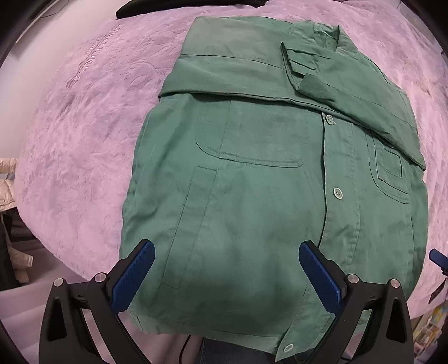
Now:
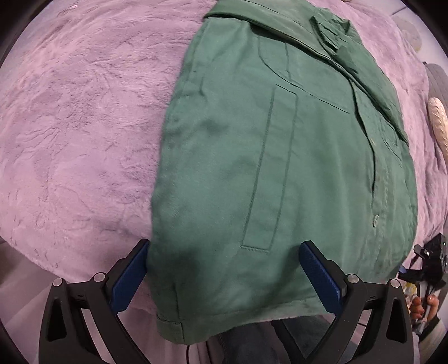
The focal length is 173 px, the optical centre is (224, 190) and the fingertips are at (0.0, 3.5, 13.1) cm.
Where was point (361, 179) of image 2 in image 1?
[295, 245]
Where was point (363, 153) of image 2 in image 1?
[302, 216]
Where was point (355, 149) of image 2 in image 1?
[288, 214]
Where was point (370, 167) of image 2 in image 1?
[312, 229]
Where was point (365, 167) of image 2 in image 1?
[304, 230]
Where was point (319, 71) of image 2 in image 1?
[268, 122]
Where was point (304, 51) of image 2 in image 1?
[253, 102]
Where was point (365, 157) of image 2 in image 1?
[306, 219]
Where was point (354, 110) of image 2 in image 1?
[320, 155]
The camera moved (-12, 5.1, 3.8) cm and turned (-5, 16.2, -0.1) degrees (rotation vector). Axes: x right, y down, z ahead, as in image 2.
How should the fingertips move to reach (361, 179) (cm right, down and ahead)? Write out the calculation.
Same point in image 1: (295, 245)
Lens distortion: too large to triangulate
Estimated depth ≈ 13.7 cm
Right of the camera ≈ 14.2 cm
Down from the camera ≈ -1.1 cm
From the fingertips = (right, down, depth) − fingertips = (14.2, -1.1, 13.7) − (0.0, 3.5, 13.1) = (14.2, -4.6, 0.6) cm
Between the fingers? no
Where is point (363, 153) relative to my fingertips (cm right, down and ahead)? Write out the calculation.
Same point in image 1: (302, 216)
Lens distortion: too large to triangulate
Estimated depth ≈ 14.3 cm
Right of the camera ≈ 15.4 cm
Down from the camera ≈ -4.1 cm
From the fingertips = (right, down, depth) − fingertips = (15.4, -4.1, 14.3) − (0.0, 3.5, 13.1) = (15.4, -7.6, 1.2) cm
Between the fingers? no
